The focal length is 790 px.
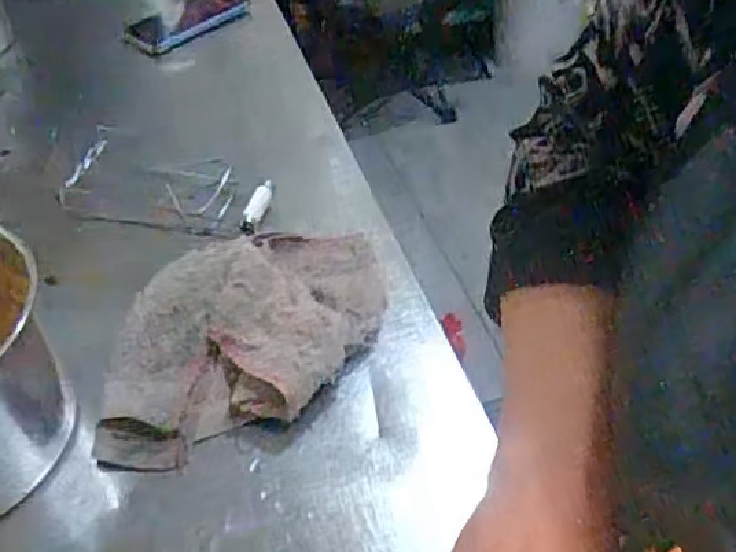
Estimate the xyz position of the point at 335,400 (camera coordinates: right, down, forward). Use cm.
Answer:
(-2.3, 8.7, 55.0)

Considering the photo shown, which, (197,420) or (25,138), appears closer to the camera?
(197,420)

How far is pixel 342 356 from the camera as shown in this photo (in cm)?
55.2

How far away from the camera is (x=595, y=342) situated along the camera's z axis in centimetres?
30.9

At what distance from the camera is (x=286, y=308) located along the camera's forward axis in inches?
22.18

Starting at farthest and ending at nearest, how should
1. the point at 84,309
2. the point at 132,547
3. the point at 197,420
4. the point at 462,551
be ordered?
the point at 84,309 > the point at 197,420 > the point at 132,547 > the point at 462,551

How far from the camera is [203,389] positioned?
551 mm

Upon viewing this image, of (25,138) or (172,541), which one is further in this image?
(25,138)

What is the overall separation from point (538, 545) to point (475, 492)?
21.2 centimetres

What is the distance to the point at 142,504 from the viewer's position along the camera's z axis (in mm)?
504

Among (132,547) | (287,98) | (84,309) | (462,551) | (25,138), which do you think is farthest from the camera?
(287,98)

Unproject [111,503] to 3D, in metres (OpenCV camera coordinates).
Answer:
(-0.166, 0.147, 0.506)

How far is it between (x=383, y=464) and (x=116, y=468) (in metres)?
0.178

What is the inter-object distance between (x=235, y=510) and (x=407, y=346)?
0.170 meters

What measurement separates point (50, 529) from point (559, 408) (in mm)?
350

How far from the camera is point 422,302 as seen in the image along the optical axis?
630 millimetres

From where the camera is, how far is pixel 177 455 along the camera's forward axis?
526mm

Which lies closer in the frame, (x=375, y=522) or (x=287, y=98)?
(x=375, y=522)

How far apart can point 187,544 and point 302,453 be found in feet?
0.300

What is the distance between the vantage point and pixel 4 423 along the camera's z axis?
1.742ft

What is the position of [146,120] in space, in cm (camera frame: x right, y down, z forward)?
(-32.2, -22.6, 113.8)

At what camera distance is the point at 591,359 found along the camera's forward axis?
1.012 feet

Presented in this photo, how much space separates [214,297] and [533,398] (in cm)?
32.5
